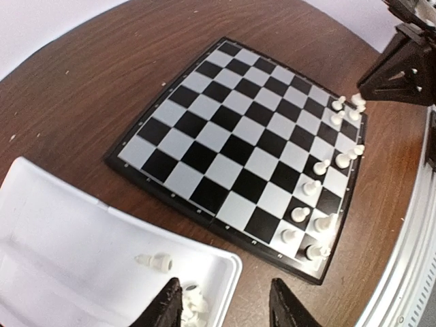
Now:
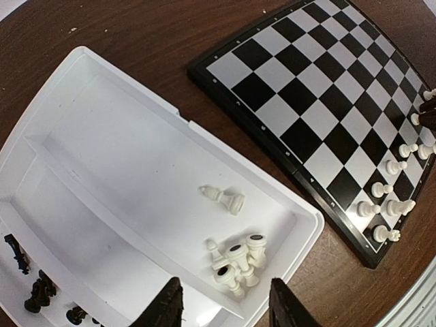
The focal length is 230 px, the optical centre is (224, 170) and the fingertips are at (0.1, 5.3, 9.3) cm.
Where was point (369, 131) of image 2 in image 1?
[277, 164]
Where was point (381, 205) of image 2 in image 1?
[308, 226]
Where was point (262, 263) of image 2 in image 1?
[204, 307]
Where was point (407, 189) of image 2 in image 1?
[333, 202]
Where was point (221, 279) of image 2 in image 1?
out of view
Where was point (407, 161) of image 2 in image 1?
[325, 177]
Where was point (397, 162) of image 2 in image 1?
[314, 182]
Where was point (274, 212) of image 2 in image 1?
[202, 263]
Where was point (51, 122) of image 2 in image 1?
[11, 223]
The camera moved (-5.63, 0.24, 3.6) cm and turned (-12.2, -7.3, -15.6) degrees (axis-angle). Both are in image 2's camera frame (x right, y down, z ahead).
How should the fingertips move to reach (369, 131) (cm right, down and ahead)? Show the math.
Match in image 1: (277, 164)
Lens distortion: too large to triangulate
Estimated depth: about 21.2 cm
Right of the camera: about 15.7 cm
Down from the camera: about -4.2 cm
From the fingertips = (right, down, depth) - fingertips = (15.7, -4.2, 21.2) - (0.1, 5.3, 9.3) = (15.6, -9.5, 11.9) cm
Between the fingers? no
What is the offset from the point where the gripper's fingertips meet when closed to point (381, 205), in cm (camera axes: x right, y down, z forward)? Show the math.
Match in image 1: (308, 226)
Lens distortion: too large to triangulate
Estimated depth: about 20.1 cm
Right of the camera: about 16.6 cm
Down from the camera: about 3.7 cm
From the fingertips = (right, down, depth) - fingertips = (16.6, 3.7, 20.1) - (0.1, 5.3, 9.3) = (16.5, -1.6, 10.8) cm
Between the fingers? no
